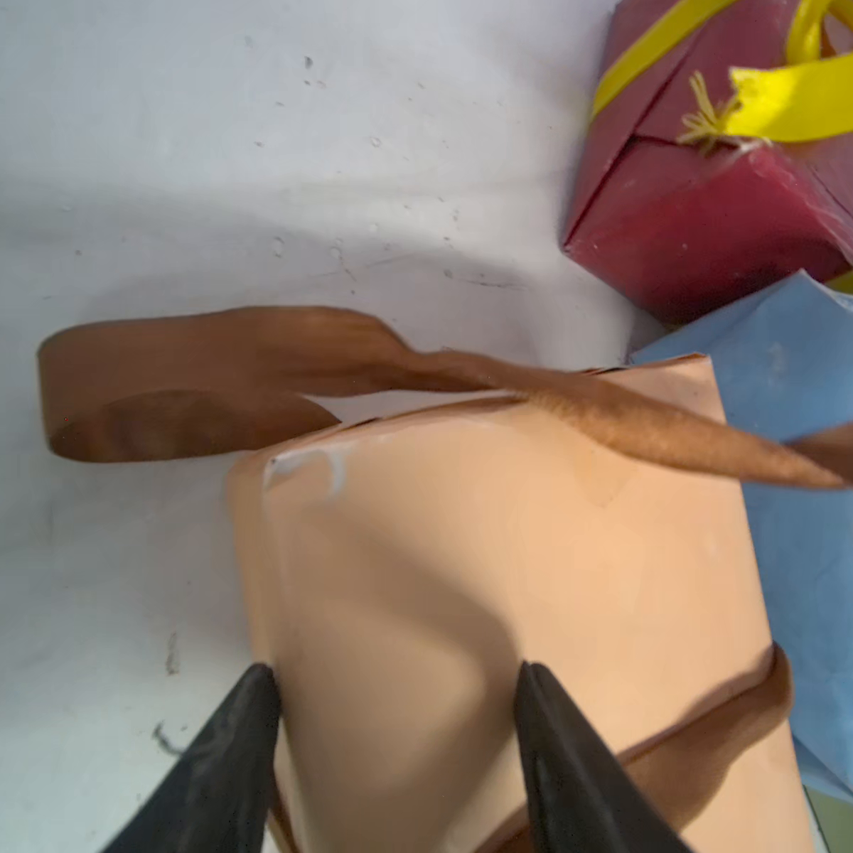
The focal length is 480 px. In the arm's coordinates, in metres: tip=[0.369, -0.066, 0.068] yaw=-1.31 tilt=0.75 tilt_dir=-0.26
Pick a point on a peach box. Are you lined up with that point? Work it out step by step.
Peach box: at (470, 532)
Going straight down, the gripper lands at: (405, 691)
Gap right in the picture ≈ 0.009 m
Gap up in the picture ≈ 0.029 m
Picture right, in the arm's axes = (cos(yaw), sin(yaw)) = (cos(-1.31), sin(-1.31)) = (0.258, -0.966)
Picture up, in the arm's axes = (-sin(yaw), cos(yaw)) = (0.966, 0.258)
Move = gap right × picture right + gap up × picture up = 0.009 × (0.258, -0.966) + 0.029 × (0.966, 0.258) = (0.030, -0.001) m
Goal = tip + move = (0.369, -0.066) + (0.030, -0.001) = (0.399, -0.067) m
Distance to move = √(0.030² + (-0.001)²) = 0.030 m
Lined up (within 0.02 m)? 0.030 ≥ 0.02, so no
